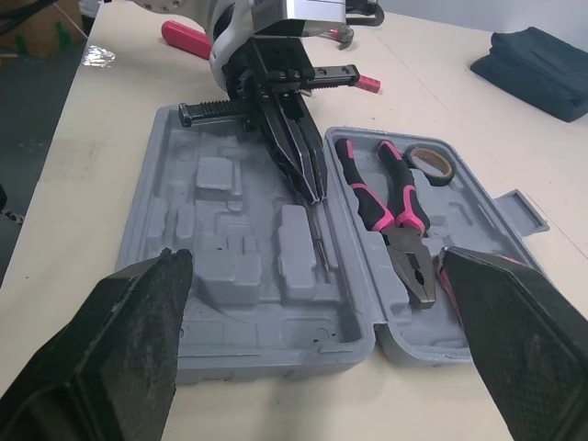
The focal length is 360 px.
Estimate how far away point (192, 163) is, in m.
0.243
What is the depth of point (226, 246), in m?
0.197
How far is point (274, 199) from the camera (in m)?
0.232
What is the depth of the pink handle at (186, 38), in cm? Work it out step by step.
Actual span ≈ 2.2 cm
Edge pixels: (182, 49), (190, 28)
Span in pixels = √((190 − 182)² + (49 − 28)²) = 22 px
Distance from the camera = focal length × actual span / span in pixels = 360 × 2.2 / 22 = 36.0 cm
